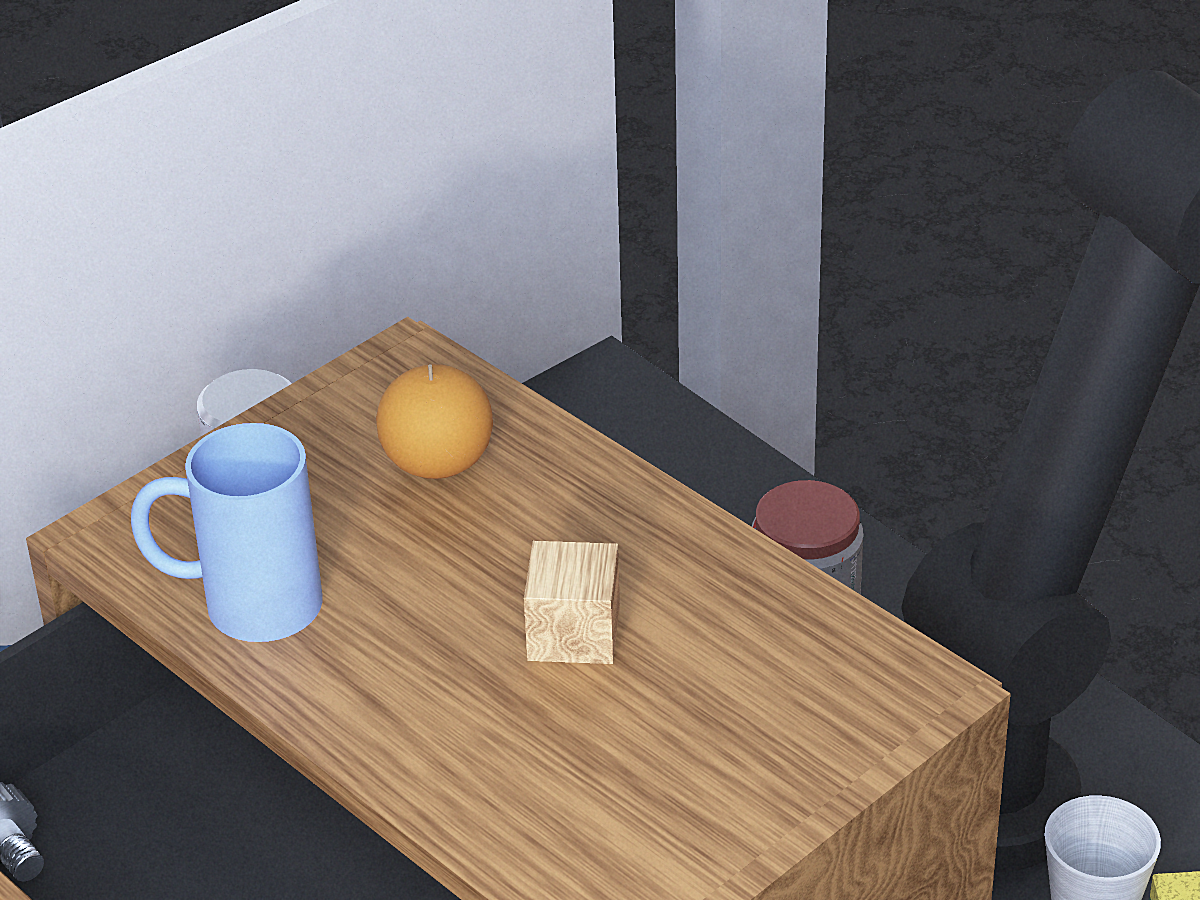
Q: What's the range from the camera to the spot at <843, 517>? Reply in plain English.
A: Roughly 2.1m.
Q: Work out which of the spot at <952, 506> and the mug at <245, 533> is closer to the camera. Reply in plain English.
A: Should be the mug at <245, 533>.
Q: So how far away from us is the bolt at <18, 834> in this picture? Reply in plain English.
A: It's roughly 1.6m from the lens.
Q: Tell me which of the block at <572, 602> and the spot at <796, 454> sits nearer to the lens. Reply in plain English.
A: Closer: the block at <572, 602>
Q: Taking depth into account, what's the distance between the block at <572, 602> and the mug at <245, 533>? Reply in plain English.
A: My estimate is 0.2m.
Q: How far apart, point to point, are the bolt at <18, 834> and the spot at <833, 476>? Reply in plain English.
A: The distance is about 2.2m.
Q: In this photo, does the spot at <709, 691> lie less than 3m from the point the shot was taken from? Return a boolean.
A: true
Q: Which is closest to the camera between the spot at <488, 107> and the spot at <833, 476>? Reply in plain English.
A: The spot at <488, 107> is the nearer one.
